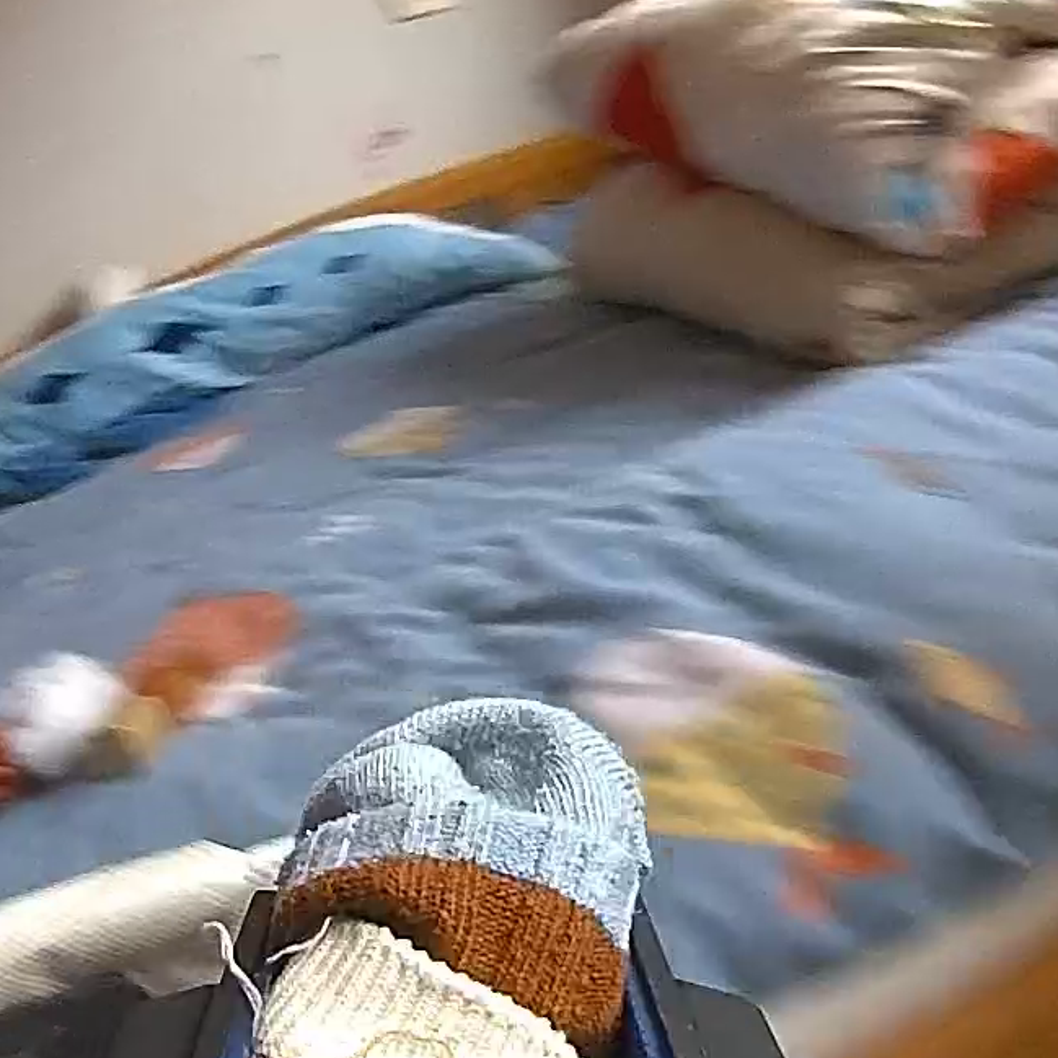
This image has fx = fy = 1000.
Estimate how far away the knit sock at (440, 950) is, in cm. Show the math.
Real size ≈ 3.6 cm
Opposite edges: (274, 919), (623, 984)
Size in the image = √((623 - 274)² + (984 - 919)²) = 355 px
Distance from the camera = focal length × real size / size in the image = 1000 × 3.6 / 355 = 10.1 cm
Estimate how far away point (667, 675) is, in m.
0.412
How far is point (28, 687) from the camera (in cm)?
53.1
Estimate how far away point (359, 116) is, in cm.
135.3
